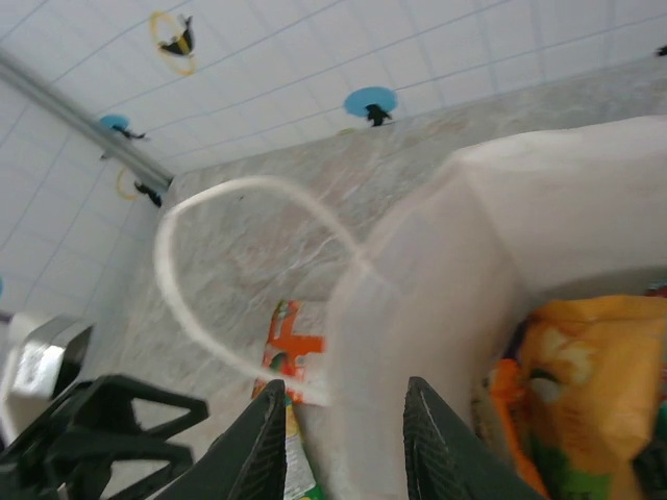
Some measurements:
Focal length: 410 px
You point straight at the green packet after moving 4.6 centimeters to the left and 32.7 centimeters down.
Only counting the approach direction, the green packet is forward of the fingertip plane by 20.6 centimeters.
